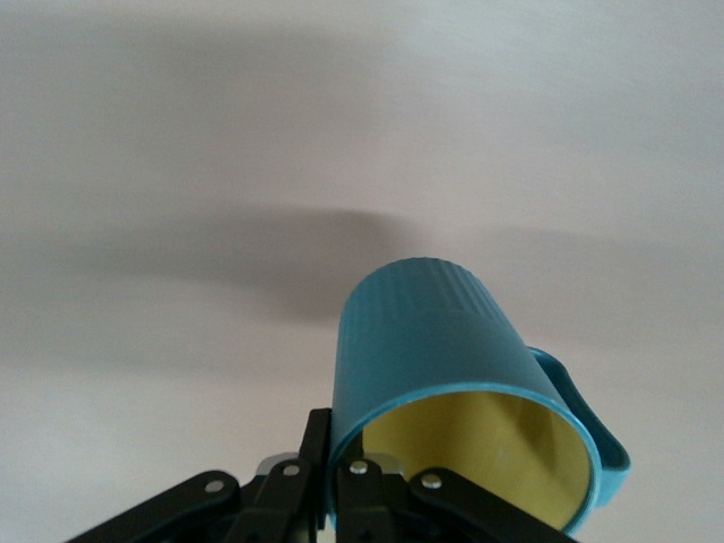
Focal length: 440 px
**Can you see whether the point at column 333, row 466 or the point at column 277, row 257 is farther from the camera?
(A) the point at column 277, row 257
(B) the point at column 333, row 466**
(A)

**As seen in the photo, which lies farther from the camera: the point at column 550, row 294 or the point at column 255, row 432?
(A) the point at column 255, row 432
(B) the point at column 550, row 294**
(A)

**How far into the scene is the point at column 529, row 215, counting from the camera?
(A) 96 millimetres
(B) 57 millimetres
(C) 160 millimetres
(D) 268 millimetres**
(D)

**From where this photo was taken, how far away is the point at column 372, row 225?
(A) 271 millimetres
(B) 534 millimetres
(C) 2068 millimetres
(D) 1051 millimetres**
(A)

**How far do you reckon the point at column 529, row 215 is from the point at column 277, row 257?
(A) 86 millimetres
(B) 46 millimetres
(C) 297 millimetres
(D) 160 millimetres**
(D)

